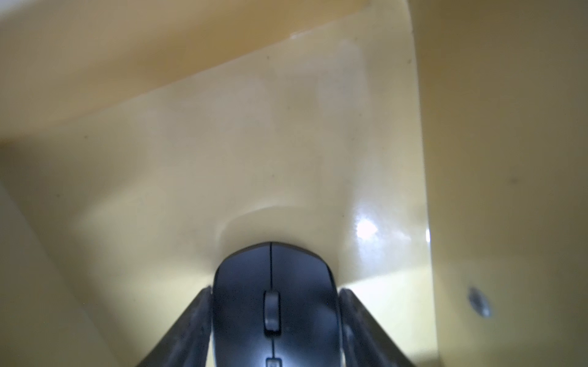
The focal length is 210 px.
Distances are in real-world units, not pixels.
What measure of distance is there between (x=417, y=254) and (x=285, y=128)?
85 millimetres

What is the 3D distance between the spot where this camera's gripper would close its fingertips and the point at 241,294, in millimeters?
20

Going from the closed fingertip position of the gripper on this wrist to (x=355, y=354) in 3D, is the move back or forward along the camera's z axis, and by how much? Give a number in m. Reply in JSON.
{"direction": "back", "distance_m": 0.020}

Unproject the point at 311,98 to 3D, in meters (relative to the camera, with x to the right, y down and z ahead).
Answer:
(0.013, -0.034, 0.086)

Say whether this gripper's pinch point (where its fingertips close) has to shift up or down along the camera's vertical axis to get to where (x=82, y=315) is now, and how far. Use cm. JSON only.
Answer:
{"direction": "down", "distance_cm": 2.1}

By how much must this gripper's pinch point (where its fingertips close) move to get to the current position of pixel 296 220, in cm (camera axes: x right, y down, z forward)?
(0.7, -3.4, 0.5)

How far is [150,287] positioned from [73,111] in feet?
0.300

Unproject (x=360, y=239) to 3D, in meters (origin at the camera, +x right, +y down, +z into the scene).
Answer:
(0.038, 0.026, 0.100)

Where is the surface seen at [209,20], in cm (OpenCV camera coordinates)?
(-2.7, -5.8, 7.8)

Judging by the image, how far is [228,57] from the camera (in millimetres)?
82

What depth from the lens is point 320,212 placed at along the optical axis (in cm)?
9.9

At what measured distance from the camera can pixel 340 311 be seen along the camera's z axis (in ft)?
0.295

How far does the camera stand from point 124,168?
9.9 cm

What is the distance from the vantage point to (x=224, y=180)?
0.320 feet

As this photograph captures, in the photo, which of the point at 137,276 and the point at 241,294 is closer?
the point at 241,294

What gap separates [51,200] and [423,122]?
181 millimetres

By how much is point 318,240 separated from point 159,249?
0.084 meters

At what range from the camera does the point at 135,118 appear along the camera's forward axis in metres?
0.092

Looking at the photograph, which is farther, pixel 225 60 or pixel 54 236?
pixel 54 236

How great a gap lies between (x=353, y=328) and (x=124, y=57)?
13.2cm

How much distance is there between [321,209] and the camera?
98 millimetres

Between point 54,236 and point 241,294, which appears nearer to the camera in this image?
point 241,294

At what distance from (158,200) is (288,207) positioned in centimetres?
6.5

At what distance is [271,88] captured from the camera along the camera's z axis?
0.086 meters

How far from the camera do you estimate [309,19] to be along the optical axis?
77 millimetres
